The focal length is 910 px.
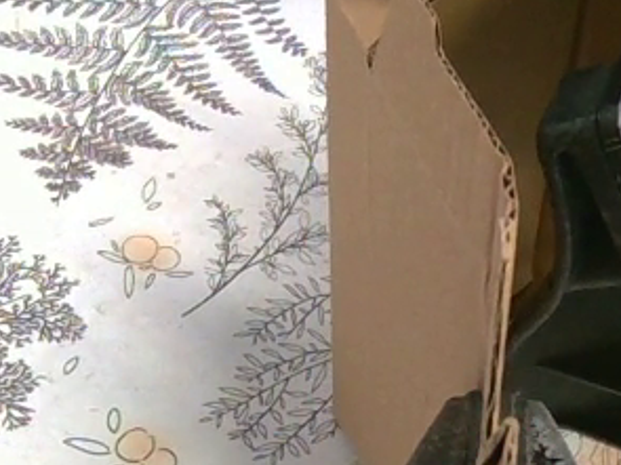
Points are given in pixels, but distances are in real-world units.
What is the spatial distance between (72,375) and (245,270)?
56 mm

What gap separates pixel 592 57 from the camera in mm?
191

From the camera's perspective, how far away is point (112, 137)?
0.990ft

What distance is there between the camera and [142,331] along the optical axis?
264 mm

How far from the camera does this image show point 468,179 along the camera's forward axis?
0.13m

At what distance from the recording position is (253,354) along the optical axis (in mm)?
264

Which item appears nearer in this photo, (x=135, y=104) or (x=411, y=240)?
(x=411, y=240)

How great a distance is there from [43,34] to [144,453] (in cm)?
15.0

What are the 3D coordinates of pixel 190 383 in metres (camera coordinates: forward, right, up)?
(0.255, -0.031, -0.041)

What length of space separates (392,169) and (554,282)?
4.6 centimetres

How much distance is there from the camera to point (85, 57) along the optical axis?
32.0 centimetres

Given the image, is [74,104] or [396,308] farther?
[74,104]

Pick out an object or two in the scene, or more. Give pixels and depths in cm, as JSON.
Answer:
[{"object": "paper box", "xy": [417, 213], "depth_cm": 15.2}]

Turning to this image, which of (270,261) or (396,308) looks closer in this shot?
(396,308)

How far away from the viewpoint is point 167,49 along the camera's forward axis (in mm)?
327

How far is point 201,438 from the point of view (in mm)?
247

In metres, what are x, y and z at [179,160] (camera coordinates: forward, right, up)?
(0.300, -0.038, 0.022)

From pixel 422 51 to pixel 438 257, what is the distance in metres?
0.03
